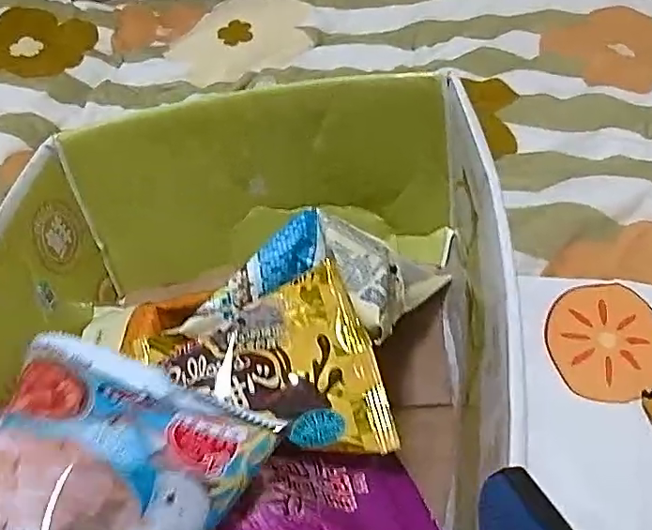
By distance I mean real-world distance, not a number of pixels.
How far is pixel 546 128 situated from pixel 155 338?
64.2cm

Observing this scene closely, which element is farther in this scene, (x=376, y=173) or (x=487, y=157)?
(x=376, y=173)

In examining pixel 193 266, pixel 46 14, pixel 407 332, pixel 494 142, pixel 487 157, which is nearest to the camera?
pixel 487 157

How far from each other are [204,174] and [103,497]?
8.83 inches

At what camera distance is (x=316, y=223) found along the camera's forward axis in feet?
0.93

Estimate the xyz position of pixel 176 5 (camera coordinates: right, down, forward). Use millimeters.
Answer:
(-319, -602, 1197)

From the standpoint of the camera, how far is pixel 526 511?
9.1cm

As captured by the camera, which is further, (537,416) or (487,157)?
(537,416)

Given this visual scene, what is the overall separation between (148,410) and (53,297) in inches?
6.51

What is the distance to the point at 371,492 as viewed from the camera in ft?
0.70

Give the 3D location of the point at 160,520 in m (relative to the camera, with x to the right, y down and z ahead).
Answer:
(-0.051, 0.081, 0.165)

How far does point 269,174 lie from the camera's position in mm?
344

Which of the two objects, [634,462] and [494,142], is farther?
[494,142]

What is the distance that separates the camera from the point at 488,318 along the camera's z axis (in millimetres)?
220

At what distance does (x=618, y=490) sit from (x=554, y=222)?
0.40m

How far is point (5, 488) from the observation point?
0.500 feet

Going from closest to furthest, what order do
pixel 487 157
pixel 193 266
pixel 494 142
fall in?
pixel 487 157 < pixel 193 266 < pixel 494 142

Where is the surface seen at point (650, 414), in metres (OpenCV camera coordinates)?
(0.183, 0.077, 0.276)

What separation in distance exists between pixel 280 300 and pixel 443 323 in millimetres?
120

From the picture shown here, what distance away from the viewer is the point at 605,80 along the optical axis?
0.79 meters

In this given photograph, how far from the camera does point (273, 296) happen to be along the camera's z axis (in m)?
0.25

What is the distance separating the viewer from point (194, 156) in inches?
13.25

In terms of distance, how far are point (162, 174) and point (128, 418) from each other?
19.6 cm
